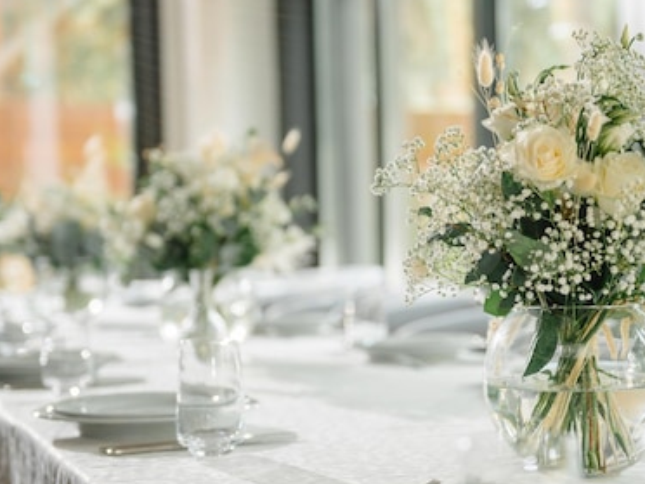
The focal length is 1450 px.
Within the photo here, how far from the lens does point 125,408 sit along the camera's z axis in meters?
2.18

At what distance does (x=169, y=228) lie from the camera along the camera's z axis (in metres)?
3.35

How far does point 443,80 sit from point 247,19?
5.73 feet

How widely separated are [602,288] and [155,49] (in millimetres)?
7768

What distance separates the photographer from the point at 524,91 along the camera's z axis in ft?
5.51

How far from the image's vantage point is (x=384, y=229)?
25.3 feet

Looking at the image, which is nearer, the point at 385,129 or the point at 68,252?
the point at 68,252

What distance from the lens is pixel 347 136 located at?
8.25 meters

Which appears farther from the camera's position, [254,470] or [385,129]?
[385,129]

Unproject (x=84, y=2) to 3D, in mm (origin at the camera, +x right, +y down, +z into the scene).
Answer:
(-1470, -1478, 9055)

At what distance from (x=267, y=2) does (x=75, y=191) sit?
4256 millimetres

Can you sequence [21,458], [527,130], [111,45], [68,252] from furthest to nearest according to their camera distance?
[111,45] > [68,252] > [21,458] > [527,130]

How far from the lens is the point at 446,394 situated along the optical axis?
252cm

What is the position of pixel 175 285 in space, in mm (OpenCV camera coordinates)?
(-347, 103, 3456)

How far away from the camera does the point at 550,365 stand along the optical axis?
1.62 m

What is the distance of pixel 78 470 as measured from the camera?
1.80 m

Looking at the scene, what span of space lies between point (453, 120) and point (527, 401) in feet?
18.4

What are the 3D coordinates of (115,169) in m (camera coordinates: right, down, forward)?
(-1.31, -0.46, 9.25)

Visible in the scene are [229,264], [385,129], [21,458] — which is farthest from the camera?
[385,129]

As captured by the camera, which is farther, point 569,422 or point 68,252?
point 68,252

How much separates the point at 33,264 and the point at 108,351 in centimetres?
83

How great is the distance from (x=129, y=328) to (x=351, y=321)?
1.12 meters

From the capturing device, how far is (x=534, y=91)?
165 centimetres
